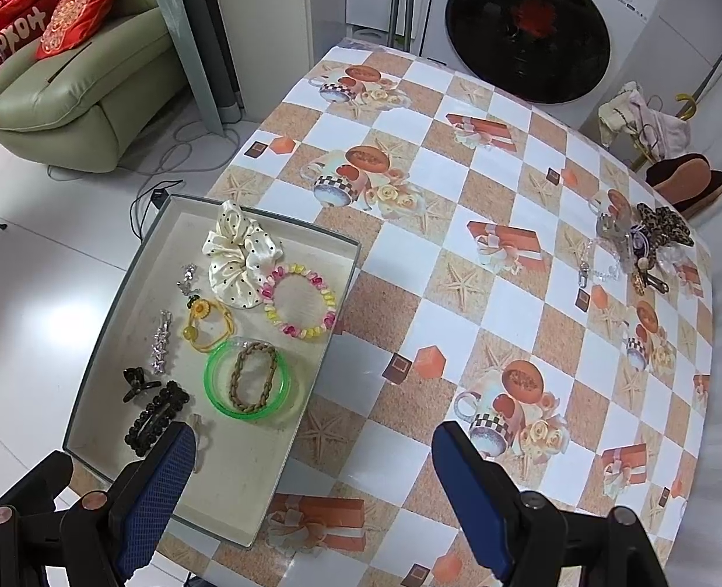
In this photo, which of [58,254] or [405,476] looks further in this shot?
[58,254]

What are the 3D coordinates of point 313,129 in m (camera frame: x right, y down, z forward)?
(-0.054, -0.209, 0.422)

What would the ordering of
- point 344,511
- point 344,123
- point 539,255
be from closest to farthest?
point 344,511, point 539,255, point 344,123

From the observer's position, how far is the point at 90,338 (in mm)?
835

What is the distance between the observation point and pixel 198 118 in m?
1.132

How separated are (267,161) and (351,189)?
107 millimetres

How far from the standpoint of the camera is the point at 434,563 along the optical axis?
26.5 centimetres

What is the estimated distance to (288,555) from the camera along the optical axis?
0.257 meters

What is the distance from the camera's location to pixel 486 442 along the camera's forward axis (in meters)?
0.311

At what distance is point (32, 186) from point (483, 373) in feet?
5.725

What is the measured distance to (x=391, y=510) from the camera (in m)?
0.282

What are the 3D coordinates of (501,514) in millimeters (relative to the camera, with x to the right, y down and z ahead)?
(35, 51, 69)

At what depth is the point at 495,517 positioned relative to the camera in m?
0.069

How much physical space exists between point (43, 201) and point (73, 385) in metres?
0.813

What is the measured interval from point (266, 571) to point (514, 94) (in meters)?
1.253

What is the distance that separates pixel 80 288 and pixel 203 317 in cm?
92.0

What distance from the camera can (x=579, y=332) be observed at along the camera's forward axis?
1.185 feet

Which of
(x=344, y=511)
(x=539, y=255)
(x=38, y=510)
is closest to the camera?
(x=38, y=510)

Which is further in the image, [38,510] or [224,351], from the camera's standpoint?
[224,351]

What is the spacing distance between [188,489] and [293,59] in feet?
3.436

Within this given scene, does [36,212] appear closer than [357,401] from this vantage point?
No

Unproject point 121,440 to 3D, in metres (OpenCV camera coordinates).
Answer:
(-0.231, 0.139, 0.270)

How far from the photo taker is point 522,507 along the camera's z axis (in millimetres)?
71
